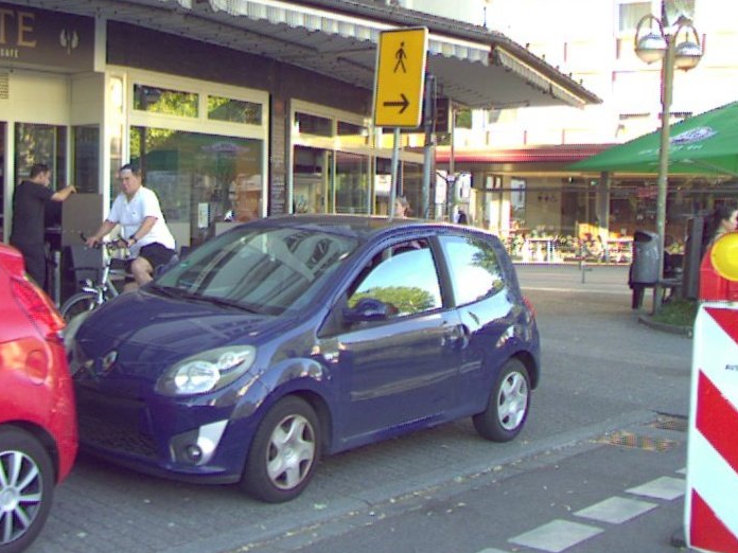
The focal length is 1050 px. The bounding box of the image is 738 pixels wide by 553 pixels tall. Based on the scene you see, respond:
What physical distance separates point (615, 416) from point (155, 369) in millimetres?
4407

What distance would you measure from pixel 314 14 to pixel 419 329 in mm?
5727

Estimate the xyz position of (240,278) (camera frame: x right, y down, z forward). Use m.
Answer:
(-0.76, 0.01, 6.21)

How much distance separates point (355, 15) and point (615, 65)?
25.8 metres

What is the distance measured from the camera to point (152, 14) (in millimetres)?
11962

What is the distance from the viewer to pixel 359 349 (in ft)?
20.0

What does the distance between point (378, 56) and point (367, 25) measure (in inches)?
79.9

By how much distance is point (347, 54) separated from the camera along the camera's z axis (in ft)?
50.5

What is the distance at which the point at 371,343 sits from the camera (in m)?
6.13

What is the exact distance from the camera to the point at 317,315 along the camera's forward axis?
581 cm

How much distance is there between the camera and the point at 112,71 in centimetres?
1204

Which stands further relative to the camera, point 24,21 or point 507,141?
point 507,141

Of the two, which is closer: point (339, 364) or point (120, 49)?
point (339, 364)

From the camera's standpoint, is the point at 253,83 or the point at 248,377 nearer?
the point at 248,377

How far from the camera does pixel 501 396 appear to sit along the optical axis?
7.40m

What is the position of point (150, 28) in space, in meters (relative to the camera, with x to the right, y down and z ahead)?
(-2.62, -2.89, 12.37)

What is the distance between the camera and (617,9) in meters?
36.0

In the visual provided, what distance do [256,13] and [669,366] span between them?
17.3 feet

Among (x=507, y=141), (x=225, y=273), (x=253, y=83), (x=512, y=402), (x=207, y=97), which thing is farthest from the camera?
(x=507, y=141)

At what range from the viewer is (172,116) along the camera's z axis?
504 inches

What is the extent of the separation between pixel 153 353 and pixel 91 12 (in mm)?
7110

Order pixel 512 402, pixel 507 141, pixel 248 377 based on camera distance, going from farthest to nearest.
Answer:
pixel 507 141, pixel 512 402, pixel 248 377

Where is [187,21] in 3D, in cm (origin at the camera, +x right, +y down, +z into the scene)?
(-216, -294, 1237)
